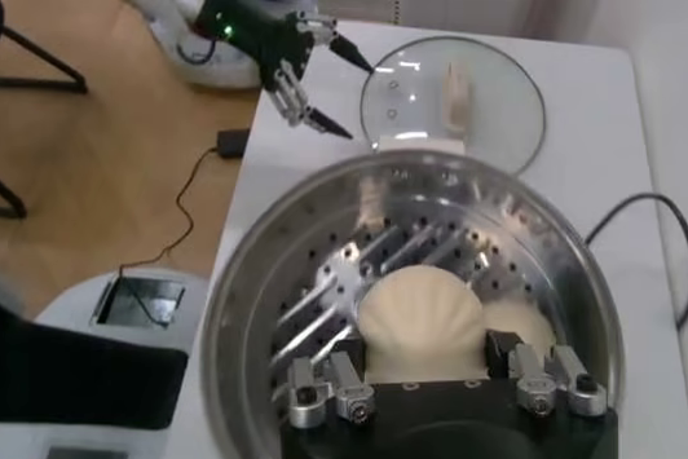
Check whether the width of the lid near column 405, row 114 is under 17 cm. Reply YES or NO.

NO

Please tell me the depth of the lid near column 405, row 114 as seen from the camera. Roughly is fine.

Looks like 63 cm.

